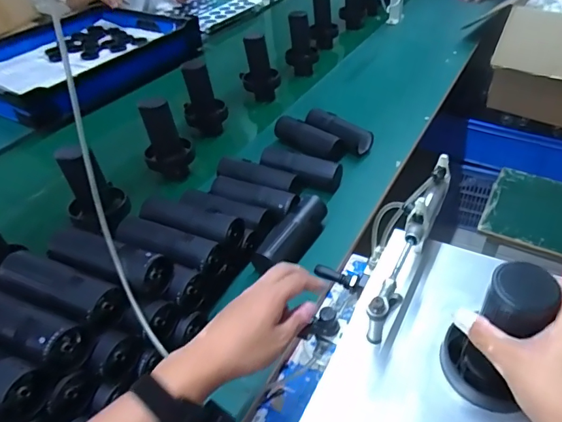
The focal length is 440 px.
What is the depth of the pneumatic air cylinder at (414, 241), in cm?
51.4
